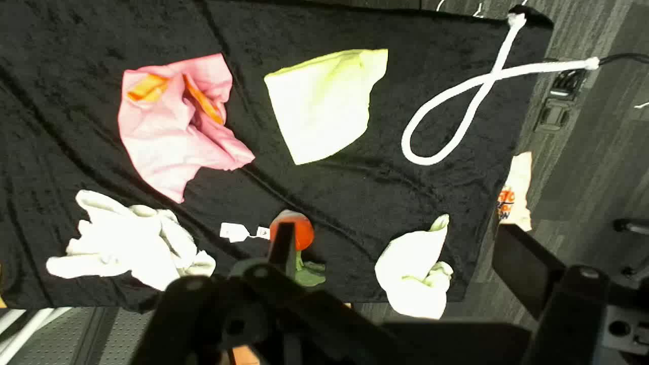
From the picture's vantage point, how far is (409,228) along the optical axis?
0.764 meters

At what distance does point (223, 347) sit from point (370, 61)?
523mm

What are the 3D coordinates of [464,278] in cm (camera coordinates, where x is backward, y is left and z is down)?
(-84.4, -31.4, 21.1)

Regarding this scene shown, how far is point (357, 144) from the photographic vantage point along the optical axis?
2.185 ft

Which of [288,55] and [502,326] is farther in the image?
[288,55]

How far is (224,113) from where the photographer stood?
1.978 ft

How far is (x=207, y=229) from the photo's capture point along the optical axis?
71.7cm

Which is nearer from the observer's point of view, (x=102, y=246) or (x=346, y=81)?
(x=346, y=81)

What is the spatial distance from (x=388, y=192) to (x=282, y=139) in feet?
0.752

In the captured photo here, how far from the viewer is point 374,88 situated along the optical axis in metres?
0.621

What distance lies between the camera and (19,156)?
2.010ft

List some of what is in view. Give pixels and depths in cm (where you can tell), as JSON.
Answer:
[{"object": "looped white rope", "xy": [426, 159]}, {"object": "pale green cloth", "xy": [416, 268], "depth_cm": 78.2}]

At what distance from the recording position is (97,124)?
60.3cm

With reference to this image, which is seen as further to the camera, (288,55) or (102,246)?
(102,246)

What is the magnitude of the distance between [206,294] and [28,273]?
0.827 metres

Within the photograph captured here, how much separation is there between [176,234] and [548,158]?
1604 millimetres

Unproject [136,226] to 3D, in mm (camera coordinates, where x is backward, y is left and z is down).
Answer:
(-659, 337, 74)

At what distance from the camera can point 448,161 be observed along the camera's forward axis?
699 mm
